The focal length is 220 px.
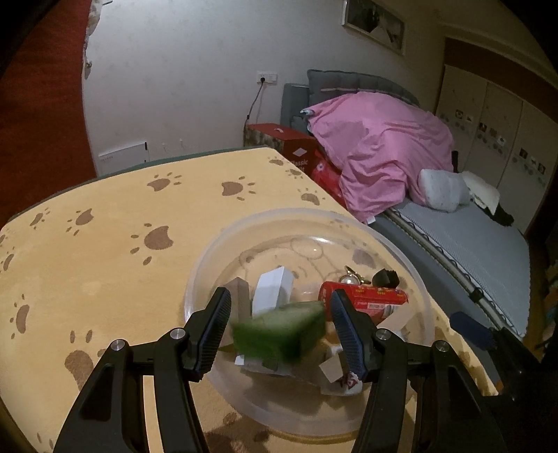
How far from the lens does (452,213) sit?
106.2 cm

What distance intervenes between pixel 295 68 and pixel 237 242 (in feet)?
5.84

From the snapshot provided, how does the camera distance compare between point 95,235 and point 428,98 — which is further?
point 428,98

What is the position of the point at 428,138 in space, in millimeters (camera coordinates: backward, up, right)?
(-1122, 688, 1038)

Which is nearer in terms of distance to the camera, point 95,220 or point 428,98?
point 95,220

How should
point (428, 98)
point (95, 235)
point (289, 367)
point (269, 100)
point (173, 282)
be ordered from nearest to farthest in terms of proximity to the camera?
point (289, 367), point (173, 282), point (95, 235), point (269, 100), point (428, 98)

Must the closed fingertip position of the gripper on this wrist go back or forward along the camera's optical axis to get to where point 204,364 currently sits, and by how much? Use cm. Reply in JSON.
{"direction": "back", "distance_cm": 6.3}

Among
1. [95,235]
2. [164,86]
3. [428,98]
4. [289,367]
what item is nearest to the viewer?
[289,367]

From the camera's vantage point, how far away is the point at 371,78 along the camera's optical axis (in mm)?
1462

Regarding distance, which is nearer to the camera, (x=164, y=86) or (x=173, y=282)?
(x=173, y=282)

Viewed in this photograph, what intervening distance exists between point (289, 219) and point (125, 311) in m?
0.21

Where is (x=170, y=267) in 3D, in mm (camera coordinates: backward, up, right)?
(-206, -32, -116)

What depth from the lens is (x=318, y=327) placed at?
5.10 inches

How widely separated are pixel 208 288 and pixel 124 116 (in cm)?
156.5

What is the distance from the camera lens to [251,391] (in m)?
0.13

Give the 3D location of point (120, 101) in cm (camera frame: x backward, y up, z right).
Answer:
(-93.1, 91.4, -107.4)

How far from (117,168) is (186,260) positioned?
1.57 metres

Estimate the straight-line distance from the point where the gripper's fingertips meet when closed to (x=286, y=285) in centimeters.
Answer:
4.8

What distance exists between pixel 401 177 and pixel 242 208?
965 mm

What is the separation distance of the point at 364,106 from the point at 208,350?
1.58 meters

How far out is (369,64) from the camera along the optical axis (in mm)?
1533

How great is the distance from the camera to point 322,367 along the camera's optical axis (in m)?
0.11

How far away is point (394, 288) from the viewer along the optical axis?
17.9 cm

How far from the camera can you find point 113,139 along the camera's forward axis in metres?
1.07

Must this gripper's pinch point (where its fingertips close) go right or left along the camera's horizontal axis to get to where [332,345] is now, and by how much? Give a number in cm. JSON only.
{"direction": "right", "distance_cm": 3.5}

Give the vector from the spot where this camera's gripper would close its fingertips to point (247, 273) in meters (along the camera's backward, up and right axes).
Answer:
(-0.085, -0.002, -0.032)

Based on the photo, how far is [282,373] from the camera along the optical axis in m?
0.12
